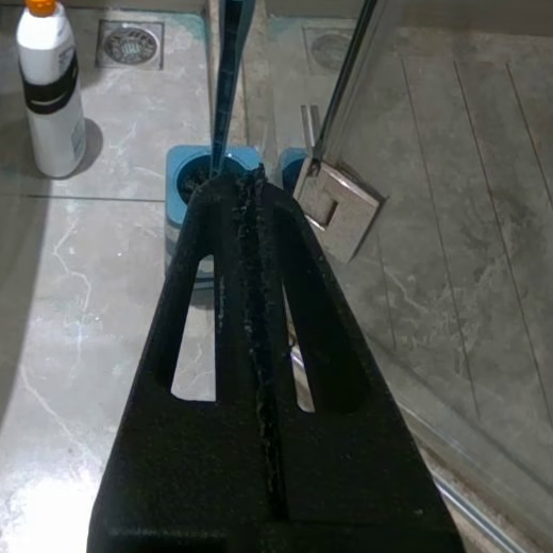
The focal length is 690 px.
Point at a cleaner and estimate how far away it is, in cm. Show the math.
Pixel: (46, 42)
Edges: (22, 81), (77, 74)
Apparent span = sqrt((77 - 22)^2 + (81 - 74)^2) = 55 px
Physical span: about 5.6 cm
Depth = focal length * physical span / apparent span = 690 * 5.6 / 55 = 70.3 cm
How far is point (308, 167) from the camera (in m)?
0.49
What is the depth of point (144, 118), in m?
0.87
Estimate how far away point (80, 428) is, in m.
0.68
